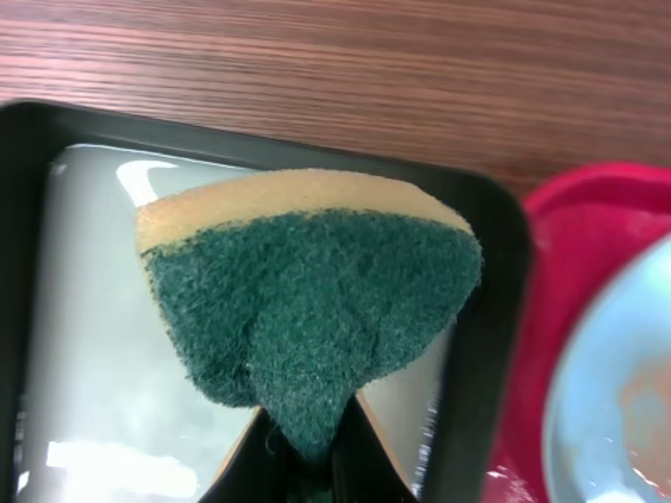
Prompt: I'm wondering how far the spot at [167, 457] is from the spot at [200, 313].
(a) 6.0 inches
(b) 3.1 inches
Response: a

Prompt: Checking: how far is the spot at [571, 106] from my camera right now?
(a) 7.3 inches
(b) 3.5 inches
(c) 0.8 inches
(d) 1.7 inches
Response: a

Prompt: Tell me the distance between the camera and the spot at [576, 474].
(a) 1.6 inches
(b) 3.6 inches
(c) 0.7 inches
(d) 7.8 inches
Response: d

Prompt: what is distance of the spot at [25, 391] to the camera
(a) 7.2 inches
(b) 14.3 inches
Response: a

